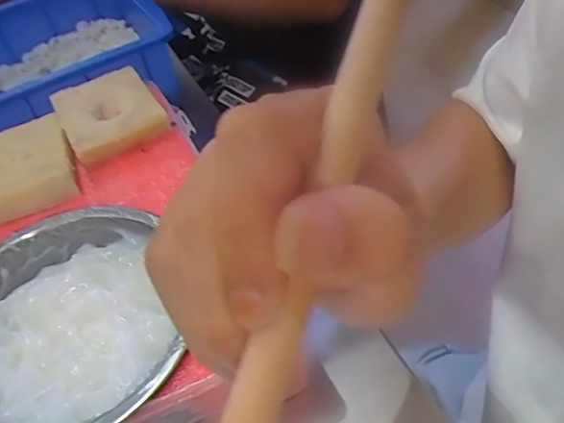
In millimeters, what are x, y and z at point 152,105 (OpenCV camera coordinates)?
(-103, -84, 431)

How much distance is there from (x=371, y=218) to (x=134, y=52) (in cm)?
42.4

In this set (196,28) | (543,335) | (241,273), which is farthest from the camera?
(196,28)

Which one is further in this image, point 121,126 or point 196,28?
point 196,28

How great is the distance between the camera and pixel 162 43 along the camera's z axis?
0.50 metres

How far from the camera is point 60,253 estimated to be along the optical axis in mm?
379

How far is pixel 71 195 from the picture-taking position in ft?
1.26

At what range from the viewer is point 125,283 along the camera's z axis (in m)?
0.35

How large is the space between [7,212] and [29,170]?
0.03m

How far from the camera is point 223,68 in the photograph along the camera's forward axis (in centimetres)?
88.2

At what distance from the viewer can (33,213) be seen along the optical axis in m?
0.38

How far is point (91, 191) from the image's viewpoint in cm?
39.0

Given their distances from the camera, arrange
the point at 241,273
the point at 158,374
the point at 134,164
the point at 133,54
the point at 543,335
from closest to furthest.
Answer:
the point at 241,273
the point at 158,374
the point at 543,335
the point at 134,164
the point at 133,54

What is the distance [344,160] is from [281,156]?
0.060 ft

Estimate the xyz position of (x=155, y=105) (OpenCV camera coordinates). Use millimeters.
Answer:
(-101, -84, 433)

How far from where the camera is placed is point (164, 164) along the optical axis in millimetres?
399

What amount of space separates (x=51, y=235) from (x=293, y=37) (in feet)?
1.90

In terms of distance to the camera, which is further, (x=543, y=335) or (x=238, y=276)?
(x=543, y=335)

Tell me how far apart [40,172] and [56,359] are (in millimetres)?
136

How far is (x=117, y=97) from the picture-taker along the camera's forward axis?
0.43m

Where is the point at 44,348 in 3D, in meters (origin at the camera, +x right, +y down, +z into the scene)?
(-0.140, 0.081, 0.321)

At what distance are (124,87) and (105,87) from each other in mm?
21

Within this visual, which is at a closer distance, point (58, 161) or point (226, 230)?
point (226, 230)
